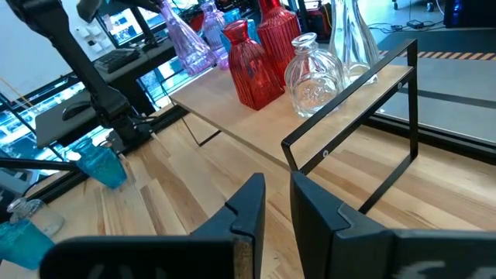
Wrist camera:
For a straight-on approach to the red vase located at (259, 86), what lateral and vertical repositioning does the gripper need first (cm)? left: 0.2, up: 0.4
Along the gripper's pointing direction, how far is the fingertip plane from the red vase located at (259, 86) (cm)? Just the number. 24.6
